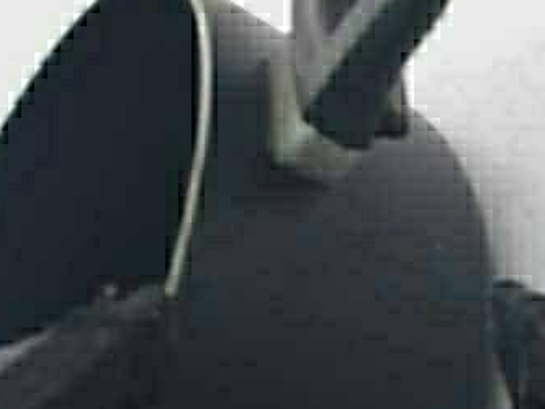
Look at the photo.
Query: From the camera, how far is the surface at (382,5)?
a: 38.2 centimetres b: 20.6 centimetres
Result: b
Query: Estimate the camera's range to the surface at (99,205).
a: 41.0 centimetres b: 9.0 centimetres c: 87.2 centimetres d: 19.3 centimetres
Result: a
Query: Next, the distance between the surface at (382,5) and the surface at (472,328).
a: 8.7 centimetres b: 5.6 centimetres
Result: a
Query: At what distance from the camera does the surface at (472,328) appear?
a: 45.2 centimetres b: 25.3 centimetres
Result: b
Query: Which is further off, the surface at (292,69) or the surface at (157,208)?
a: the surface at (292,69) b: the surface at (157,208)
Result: b
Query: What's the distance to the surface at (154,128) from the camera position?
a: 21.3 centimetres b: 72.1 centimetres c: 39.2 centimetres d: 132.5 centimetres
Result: c
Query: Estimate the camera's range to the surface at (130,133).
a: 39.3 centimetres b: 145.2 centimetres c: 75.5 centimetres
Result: a
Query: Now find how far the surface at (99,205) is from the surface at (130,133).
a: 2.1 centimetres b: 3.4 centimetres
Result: b
